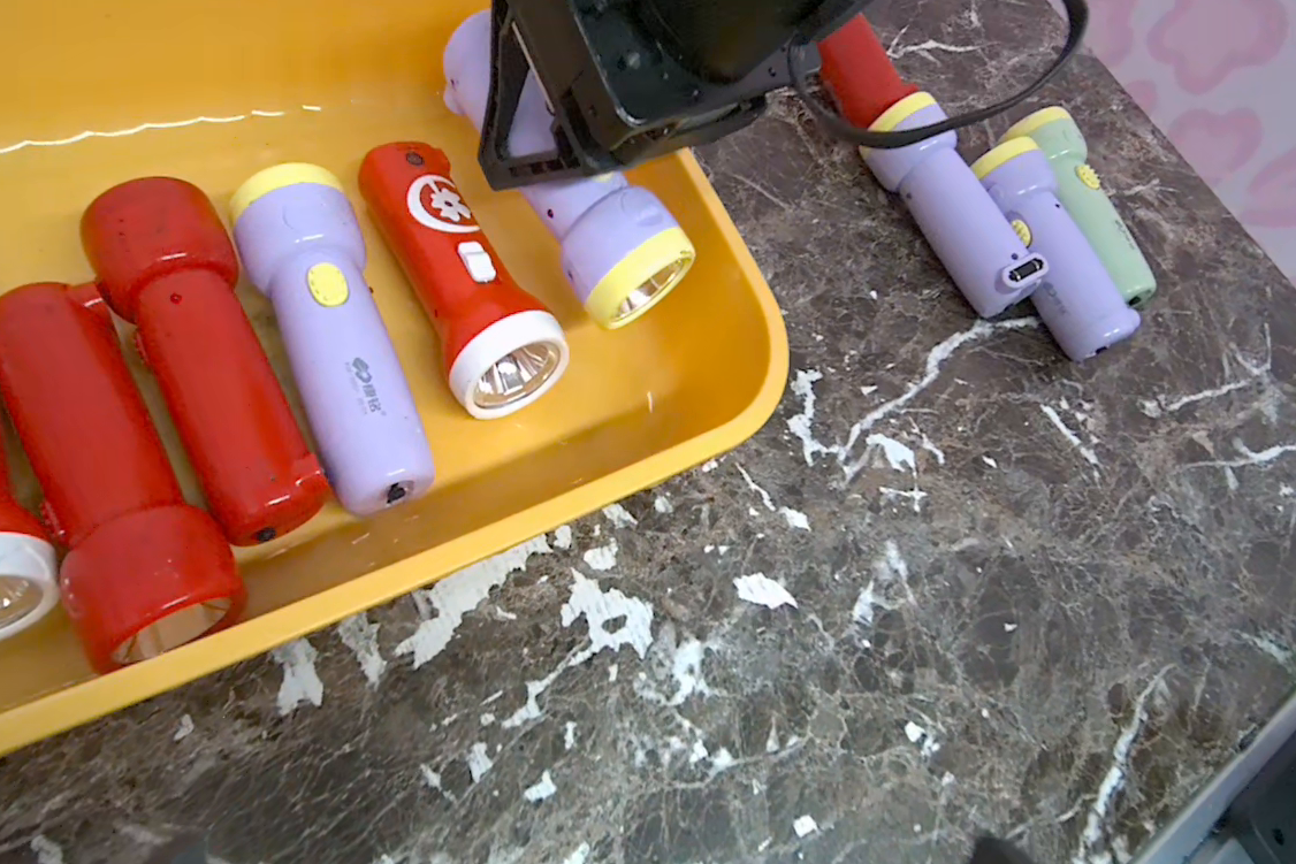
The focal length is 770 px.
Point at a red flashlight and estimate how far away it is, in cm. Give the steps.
Pixel: (152, 231)
Endpoints: (131, 181), (279, 535)
Size in pixels = √((279 - 131)² + (535 - 181)²) = 384 px
Real size ≈ 12.4 cm
Distance = focal length × real size / size in pixels = 770 × 12.4 / 384 = 24.9 cm
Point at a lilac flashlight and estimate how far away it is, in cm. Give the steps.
Pixel: (298, 236)
Endpoints: (271, 167), (397, 503)
Size in pixels = √((397 - 271)² + (503 - 167)²) = 359 px
Real size ≈ 12.3 cm
Distance = focal length × real size / size in pixels = 770 × 12.3 / 359 = 26.4 cm
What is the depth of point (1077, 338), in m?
0.420
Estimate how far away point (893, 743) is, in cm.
30.5
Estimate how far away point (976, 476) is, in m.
0.378
